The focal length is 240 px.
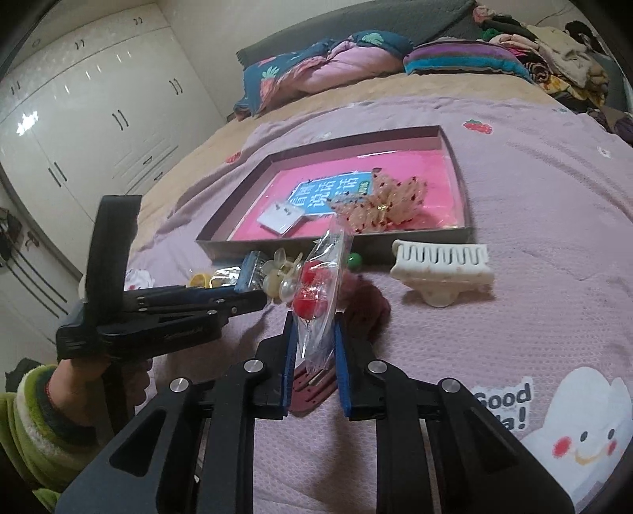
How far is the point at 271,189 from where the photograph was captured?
0.39m

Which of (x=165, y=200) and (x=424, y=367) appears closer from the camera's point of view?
(x=424, y=367)

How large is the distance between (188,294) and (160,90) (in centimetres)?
279.0

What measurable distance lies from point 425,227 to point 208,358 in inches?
9.47

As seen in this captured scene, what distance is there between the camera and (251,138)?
689 mm

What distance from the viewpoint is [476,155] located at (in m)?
0.25

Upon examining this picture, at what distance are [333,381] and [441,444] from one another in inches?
4.46

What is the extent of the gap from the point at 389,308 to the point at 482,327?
73mm

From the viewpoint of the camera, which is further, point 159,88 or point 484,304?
point 159,88

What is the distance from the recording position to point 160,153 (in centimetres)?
188.1

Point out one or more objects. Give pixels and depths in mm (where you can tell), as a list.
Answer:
- dark red strap [313, 384]: 153 mm
- shallow grey box [222, 247]: 277 mm
- white comb clip [439, 269]: 145 mm
- green bead [355, 261]

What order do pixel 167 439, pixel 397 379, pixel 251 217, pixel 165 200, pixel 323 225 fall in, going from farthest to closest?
pixel 165 200 → pixel 251 217 → pixel 323 225 → pixel 397 379 → pixel 167 439

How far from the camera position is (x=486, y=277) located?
0.434 feet

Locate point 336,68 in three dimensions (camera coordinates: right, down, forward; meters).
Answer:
(0.115, -0.986, 0.963)

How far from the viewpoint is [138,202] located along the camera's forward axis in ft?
0.40

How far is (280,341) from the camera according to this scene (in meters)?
0.09

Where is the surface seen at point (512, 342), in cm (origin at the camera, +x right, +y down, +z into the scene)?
(13.2, 5.5, 11.5)

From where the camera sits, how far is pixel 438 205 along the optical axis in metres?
0.22
